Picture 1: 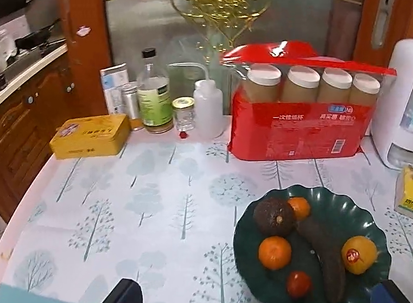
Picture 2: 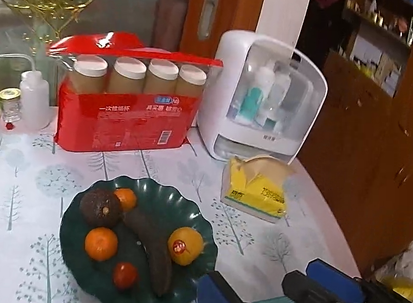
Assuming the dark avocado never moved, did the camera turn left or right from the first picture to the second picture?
right
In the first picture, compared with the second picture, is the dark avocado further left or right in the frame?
right
